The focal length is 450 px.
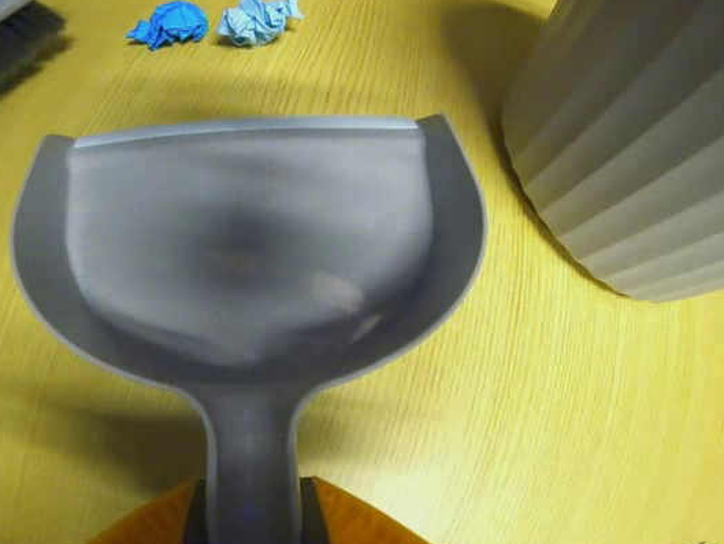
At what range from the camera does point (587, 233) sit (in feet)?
0.646

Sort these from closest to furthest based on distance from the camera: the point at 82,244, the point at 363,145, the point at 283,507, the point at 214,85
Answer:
the point at 283,507
the point at 82,244
the point at 363,145
the point at 214,85

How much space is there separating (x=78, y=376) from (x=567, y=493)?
0.848 ft

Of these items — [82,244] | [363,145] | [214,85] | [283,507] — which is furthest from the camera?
[214,85]

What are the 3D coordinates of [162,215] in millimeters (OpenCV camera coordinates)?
(-80, -27, 163)

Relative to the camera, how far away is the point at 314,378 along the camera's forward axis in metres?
0.137

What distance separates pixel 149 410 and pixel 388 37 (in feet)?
0.981

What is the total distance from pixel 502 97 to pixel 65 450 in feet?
1.120

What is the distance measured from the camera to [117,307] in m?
0.148

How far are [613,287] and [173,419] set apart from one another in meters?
0.241

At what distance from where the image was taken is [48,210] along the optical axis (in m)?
0.141

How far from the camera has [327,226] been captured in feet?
0.577

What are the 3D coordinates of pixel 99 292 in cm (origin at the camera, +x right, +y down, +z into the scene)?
(-10.1, 0.8, 14.7)

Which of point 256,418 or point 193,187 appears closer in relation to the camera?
point 256,418

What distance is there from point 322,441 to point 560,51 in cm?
21.7

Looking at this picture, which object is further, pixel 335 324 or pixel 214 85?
pixel 214 85

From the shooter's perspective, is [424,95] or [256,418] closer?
[256,418]

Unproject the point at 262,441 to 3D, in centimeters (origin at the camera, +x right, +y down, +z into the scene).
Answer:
(-2.7, 5.5, 11.4)

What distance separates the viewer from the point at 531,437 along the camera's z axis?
0.194 metres

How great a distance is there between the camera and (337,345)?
0.530 feet

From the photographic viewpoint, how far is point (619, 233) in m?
0.177

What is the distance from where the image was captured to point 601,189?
0.169 metres
